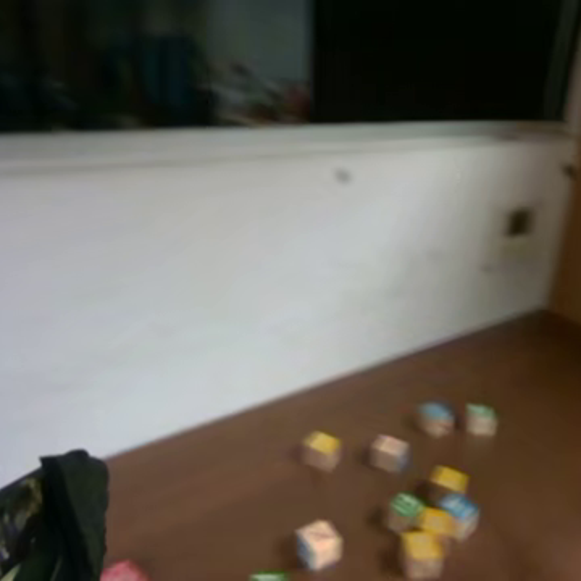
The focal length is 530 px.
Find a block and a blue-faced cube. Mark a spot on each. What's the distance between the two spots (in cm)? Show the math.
Block: pixel (320, 446), depth ≈ 68.2 cm
Blue-faced cube: pixel (320, 543), depth ≈ 53.5 cm
Gap in the image plane ≈ 5.8 cm
Depth gap = 68.2 − 53.5 = 14.7 cm
Distance = √(gap in the image plane² + depth gap²) = √(5.8² + 14.7²) = 15.8 cm
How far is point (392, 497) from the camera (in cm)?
63.6
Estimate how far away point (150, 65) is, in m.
0.724
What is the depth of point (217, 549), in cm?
54.9
